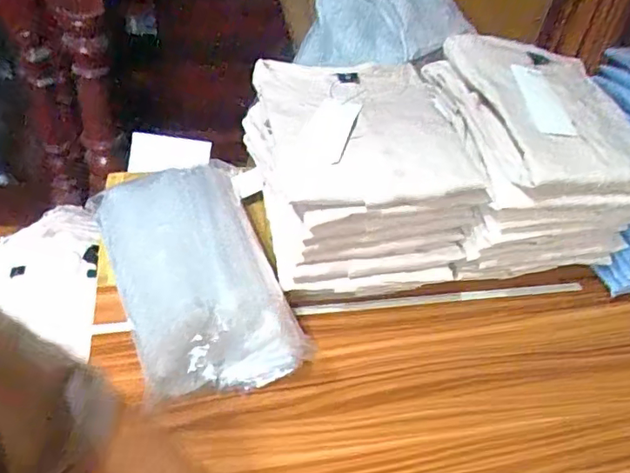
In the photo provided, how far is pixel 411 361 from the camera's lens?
2.072 feet

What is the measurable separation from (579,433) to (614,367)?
0.111m

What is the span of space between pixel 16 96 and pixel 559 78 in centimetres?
164.2

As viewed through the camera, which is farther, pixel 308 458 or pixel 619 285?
pixel 619 285

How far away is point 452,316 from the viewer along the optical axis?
68.7cm

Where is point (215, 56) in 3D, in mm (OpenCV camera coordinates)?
(-333, -604, 1849)

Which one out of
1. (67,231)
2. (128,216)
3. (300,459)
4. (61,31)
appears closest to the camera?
(300,459)

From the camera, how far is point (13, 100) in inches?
68.89

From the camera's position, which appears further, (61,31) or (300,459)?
(61,31)

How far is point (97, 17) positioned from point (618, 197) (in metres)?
1.272

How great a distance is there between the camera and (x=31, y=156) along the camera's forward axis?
1833 mm

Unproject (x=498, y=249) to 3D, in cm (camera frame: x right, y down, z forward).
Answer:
(21.4, 1.6, 64.6)

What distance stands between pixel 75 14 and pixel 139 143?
26.46 inches

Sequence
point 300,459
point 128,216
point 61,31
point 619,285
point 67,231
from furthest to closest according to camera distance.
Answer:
point 61,31 → point 67,231 → point 619,285 → point 128,216 → point 300,459

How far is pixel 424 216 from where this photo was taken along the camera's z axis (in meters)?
0.597

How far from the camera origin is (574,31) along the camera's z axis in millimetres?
1681

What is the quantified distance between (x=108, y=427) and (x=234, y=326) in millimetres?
198

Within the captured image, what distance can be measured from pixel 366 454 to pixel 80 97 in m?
1.465

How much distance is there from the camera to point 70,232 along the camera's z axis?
108.4 centimetres

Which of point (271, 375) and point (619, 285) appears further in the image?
point (619, 285)

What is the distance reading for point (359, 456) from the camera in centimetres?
54.4

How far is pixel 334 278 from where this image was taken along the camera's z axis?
63.9 centimetres

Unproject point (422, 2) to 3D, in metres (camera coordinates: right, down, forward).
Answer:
(0.269, -0.587, 1.384)
